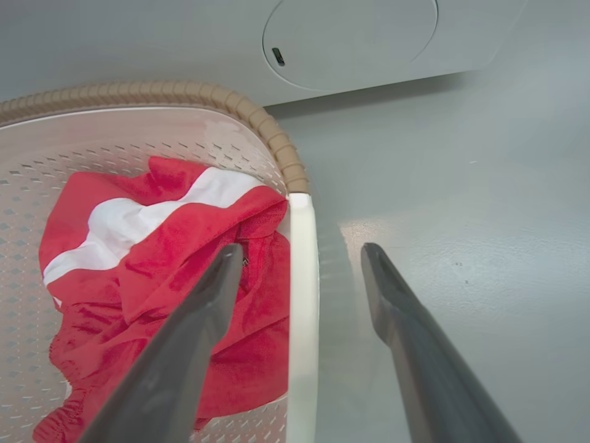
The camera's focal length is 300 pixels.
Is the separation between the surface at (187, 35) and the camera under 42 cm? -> yes
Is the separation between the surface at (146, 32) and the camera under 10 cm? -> no
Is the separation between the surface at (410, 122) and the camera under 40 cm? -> yes
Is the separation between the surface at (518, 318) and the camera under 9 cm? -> no
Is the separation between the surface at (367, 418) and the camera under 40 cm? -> yes
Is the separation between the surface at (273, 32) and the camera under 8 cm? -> no
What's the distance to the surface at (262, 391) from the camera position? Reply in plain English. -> 18.1 cm.
